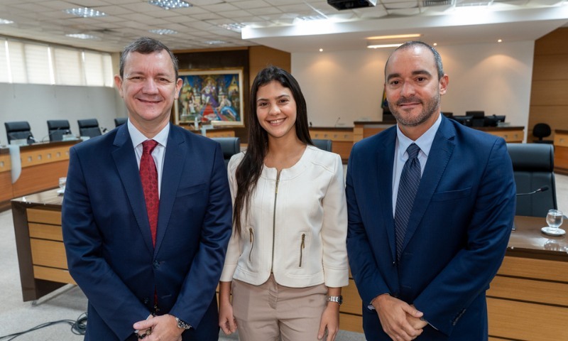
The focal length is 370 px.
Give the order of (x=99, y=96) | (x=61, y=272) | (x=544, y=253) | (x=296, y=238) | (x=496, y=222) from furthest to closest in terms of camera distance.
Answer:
(x=99, y=96)
(x=61, y=272)
(x=544, y=253)
(x=296, y=238)
(x=496, y=222)

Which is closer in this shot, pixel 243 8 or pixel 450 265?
pixel 450 265

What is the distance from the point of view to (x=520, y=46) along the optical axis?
9.94 m

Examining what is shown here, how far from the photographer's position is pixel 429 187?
1313mm

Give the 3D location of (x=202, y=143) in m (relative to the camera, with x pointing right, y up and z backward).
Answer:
(-0.33, 0.11, -1.52)

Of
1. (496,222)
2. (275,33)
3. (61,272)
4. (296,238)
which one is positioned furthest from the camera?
(275,33)

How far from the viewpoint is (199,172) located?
4.71ft

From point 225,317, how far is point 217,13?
7.28 meters

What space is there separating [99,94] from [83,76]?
0.74m

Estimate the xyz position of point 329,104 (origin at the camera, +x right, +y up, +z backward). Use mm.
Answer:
(1433, 2110, -11914)

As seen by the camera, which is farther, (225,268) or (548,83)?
(548,83)

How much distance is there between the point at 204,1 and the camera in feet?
22.0

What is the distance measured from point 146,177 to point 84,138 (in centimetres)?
776

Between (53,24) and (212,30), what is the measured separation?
3589mm

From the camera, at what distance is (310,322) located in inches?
59.5

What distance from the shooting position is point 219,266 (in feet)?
4.83

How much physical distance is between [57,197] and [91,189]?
2277 millimetres

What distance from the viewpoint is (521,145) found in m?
3.05

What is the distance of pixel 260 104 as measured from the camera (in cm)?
159

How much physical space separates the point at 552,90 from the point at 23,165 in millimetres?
12746

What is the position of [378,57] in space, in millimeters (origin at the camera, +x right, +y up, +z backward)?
(2806, 3331, -11094)

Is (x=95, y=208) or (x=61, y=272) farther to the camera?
(x=61, y=272)

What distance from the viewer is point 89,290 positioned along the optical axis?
4.37 feet
